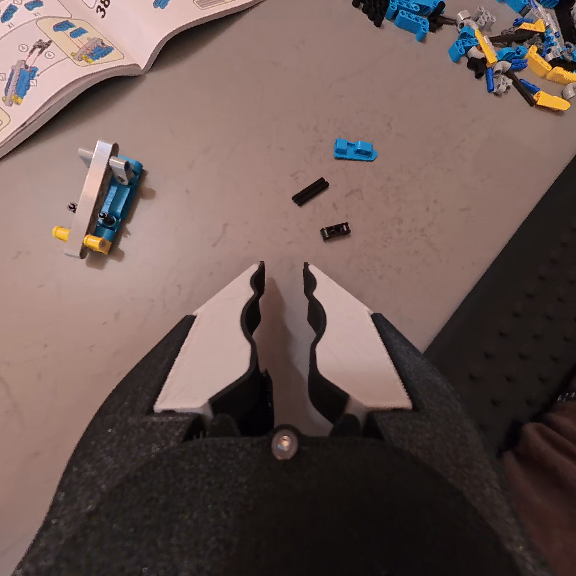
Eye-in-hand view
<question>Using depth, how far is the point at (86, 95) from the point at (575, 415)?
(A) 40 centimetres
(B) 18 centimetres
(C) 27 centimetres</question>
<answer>(A) 40 centimetres</answer>
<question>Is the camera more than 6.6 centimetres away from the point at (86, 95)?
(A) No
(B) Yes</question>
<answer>(B) Yes</answer>
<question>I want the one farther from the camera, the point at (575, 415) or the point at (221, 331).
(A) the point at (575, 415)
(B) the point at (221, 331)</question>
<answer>(A) the point at (575, 415)</answer>
